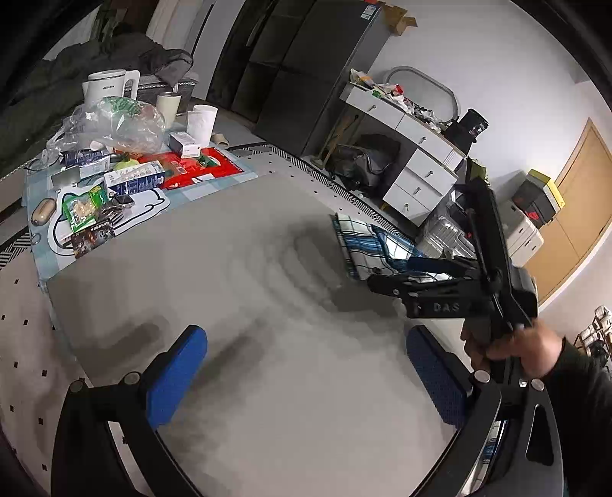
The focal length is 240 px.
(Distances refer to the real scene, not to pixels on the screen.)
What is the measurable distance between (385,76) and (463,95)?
2.058ft

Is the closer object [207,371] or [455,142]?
[207,371]

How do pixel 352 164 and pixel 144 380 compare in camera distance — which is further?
pixel 352 164

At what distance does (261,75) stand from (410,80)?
3.667 ft

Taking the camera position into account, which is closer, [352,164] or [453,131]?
[453,131]

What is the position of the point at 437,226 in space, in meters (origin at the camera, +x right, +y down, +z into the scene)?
(0.742, -0.195, 1.164)

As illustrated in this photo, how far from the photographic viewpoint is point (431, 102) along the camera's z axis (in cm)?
122.9

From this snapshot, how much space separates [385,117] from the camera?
3.901ft

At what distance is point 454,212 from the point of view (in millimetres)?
1188

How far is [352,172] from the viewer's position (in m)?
1.525

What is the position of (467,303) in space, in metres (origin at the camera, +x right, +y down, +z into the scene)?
(0.110, 0.028, 0.129)

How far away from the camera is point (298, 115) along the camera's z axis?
140.1 centimetres

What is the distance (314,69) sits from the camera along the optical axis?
1162mm

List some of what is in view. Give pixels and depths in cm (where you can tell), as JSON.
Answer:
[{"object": "suitcase", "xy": [444, 229], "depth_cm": 115.0}, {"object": "dark fridge", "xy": [306, 77], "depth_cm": 121.4}, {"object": "plaid garment", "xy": [363, 245]}, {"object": "plastic bag", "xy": [114, 122]}, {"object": "white kettle", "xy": [109, 86]}]

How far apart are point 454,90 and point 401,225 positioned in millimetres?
1188

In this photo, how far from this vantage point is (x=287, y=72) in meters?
1.250

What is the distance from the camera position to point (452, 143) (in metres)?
1.094

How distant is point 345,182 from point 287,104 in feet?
2.340
